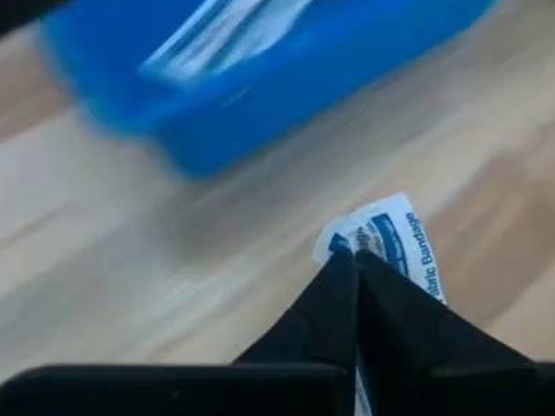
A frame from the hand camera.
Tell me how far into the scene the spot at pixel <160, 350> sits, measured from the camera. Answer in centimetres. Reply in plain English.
The spot at pixel <160, 350> is at a depth of 12.8 centimetres.
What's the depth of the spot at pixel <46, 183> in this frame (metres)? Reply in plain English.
Seen from the camera, the spot at pixel <46, 183> lies at a depth of 0.144 metres.
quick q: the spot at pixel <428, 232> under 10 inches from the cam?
yes
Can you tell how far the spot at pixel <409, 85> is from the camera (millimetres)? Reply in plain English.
The spot at pixel <409, 85> is at a depth of 165 millimetres.
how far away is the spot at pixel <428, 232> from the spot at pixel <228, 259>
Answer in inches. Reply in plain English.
Going straight from the spot at pixel <228, 259> to the spot at pixel <428, 232> covers 2.5 inches.
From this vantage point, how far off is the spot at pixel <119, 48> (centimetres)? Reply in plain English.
Along the camera's viewing axis, the spot at pixel <119, 48> is 15.8 centimetres out.
